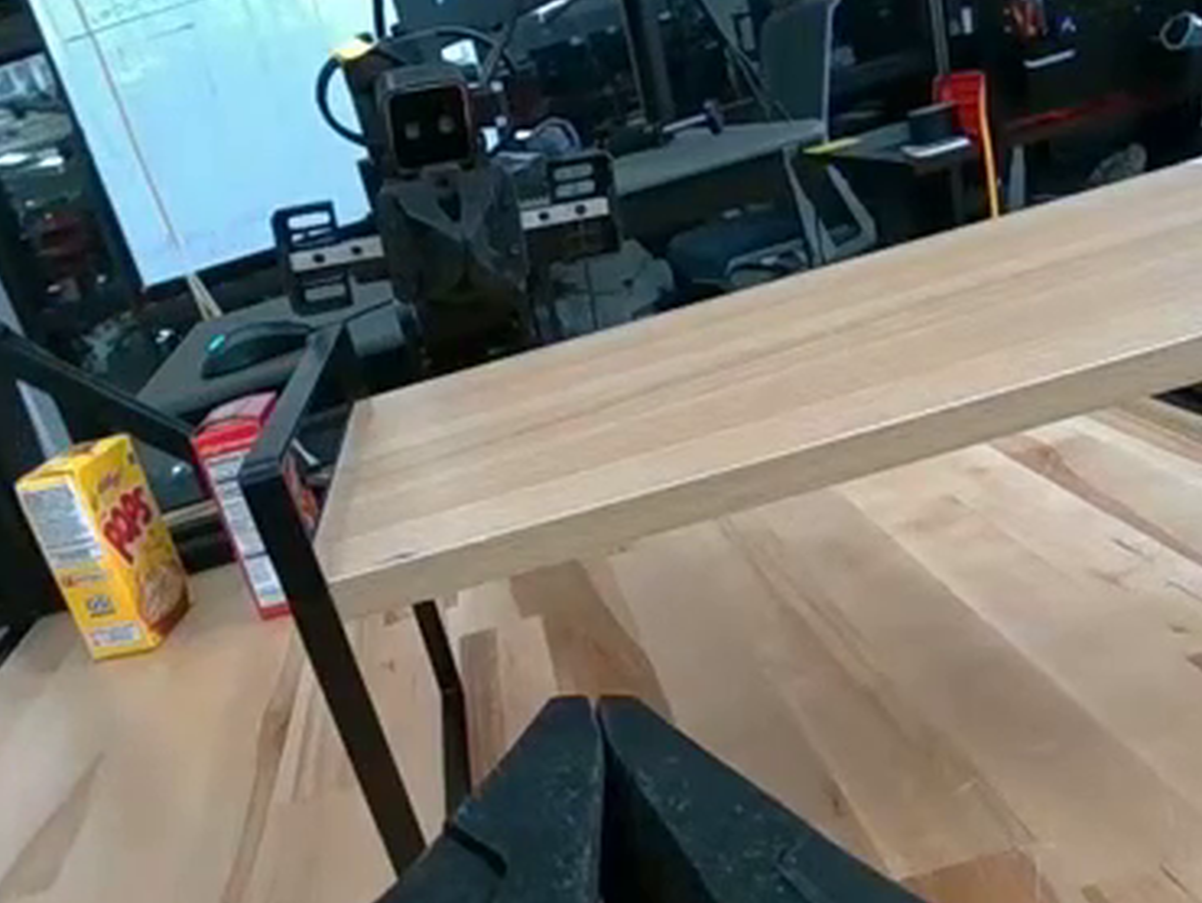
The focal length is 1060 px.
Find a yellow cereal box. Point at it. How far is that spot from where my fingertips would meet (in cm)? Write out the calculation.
Where the fingertips would meet: pixel (606, 735), depth ~ 10.9 cm
Yellow cereal box: pixel (89, 505), depth ~ 62.4 cm
Ahead = object depth - fingertip depth = 62.4 - 10.9 = 51.5 cm
Right of the fingertips ~ -25.7 cm
Down from the fingertips ~ -4.9 cm
Distance = sqrt(ahead**2 + right**2 + down**2) = sqrt(51.5**2 + (-25.7)**2 + (-4.9)**2) = 57.8 cm
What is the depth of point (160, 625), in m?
0.673
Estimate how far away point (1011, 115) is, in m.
2.399
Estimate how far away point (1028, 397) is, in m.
0.254
